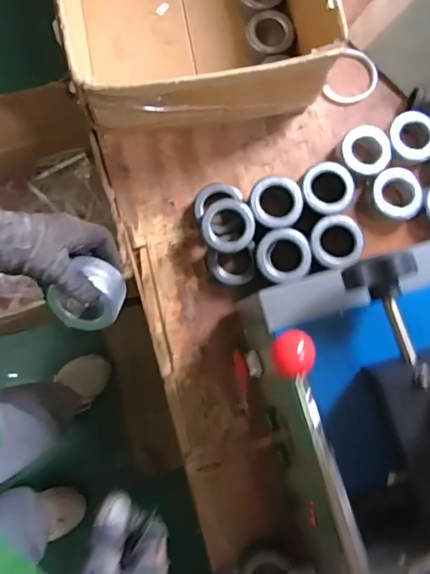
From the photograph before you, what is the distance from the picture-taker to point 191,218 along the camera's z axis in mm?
693

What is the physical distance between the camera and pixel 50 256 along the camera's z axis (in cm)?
42.1

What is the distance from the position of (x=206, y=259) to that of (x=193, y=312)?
74 millimetres

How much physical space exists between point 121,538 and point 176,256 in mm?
392

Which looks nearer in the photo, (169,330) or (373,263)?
(373,263)

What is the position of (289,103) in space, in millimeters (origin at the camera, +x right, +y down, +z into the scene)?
(96, -241, 628)

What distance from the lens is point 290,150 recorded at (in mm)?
712

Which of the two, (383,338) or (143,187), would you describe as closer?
(383,338)

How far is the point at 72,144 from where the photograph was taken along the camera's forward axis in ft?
2.91

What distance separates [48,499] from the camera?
1214mm

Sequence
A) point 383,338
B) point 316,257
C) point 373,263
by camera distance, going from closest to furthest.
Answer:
1. point 373,263
2. point 383,338
3. point 316,257

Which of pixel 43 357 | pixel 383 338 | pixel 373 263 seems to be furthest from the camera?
pixel 43 357

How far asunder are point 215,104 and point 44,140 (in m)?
0.39

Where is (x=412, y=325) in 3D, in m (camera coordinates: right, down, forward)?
(0.186, 0.032, 0.495)

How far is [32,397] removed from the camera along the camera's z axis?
3.712ft

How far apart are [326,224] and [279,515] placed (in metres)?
0.37

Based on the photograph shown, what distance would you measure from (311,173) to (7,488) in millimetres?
1014

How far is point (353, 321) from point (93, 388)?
2.939 ft

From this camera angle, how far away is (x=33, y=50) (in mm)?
1778

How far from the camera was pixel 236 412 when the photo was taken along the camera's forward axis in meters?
0.68

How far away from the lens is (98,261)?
1.572 feet

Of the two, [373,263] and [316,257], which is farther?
[316,257]

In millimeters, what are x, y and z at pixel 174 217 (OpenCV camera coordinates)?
(-58, -102, 691)
